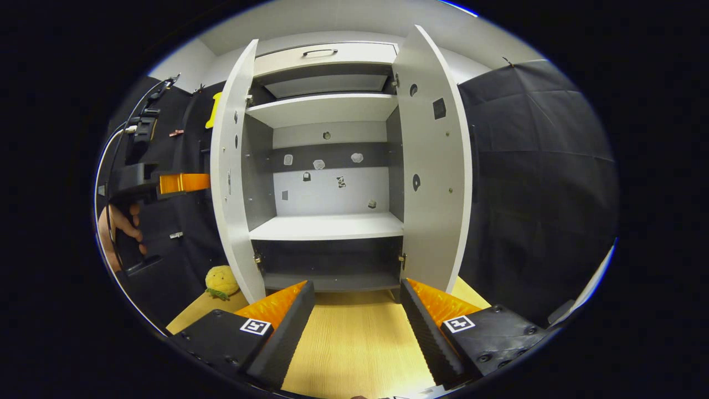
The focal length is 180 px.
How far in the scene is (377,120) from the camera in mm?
675

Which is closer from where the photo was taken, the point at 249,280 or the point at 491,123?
the point at 249,280

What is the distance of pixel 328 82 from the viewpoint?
1.871 ft

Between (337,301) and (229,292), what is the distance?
44.5 cm

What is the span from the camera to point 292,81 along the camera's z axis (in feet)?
1.692

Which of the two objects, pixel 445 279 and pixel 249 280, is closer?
pixel 445 279

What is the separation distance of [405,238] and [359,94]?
50.3cm

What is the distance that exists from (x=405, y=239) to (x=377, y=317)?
1.021ft

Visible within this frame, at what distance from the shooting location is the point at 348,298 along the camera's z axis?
1.868 feet

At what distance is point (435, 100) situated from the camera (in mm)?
237

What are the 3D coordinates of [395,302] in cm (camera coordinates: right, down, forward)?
(14.4, 39.9, 53.4)

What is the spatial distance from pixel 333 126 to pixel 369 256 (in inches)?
25.17

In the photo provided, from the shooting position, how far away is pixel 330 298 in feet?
1.876

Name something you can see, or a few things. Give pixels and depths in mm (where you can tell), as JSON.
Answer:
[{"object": "shoe cabinet", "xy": [327, 138], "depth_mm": 686}, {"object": "wooden floor", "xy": [354, 344]}, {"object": "yellow plush toy", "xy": [222, 281], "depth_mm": 499}]

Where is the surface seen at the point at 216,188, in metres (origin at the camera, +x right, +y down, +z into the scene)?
(-0.309, -0.038, 0.305)

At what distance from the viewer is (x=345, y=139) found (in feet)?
2.274

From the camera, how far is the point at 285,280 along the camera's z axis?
0.532 m

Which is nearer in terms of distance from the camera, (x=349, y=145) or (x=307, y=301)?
(x=307, y=301)
